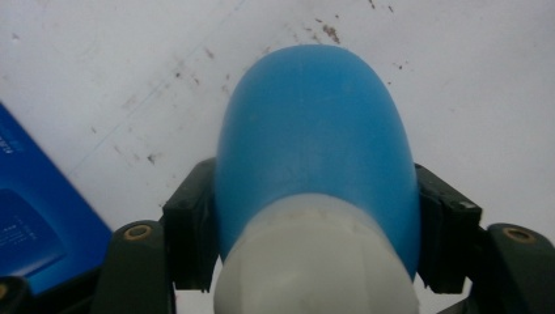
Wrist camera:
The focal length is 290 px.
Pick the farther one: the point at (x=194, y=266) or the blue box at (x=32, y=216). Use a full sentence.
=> Of the point at (x=194, y=266) and the blue box at (x=32, y=216), the camera is farther from the blue box at (x=32, y=216).
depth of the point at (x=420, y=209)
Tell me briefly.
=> The point at (x=420, y=209) sits 81 millimeters from the camera.
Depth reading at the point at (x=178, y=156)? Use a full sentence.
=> Along the camera's viewing axis, the point at (x=178, y=156) is 244 millimeters out.
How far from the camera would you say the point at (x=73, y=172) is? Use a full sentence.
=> The point at (x=73, y=172) appears at a camera distance of 259 millimeters.
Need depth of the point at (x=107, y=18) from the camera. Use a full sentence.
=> The estimated depth of the point at (x=107, y=18) from the camera is 229 millimeters.
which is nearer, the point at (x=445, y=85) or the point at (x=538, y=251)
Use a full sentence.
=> Of the point at (x=445, y=85) and the point at (x=538, y=251), the one in front from the camera's view is the point at (x=538, y=251).
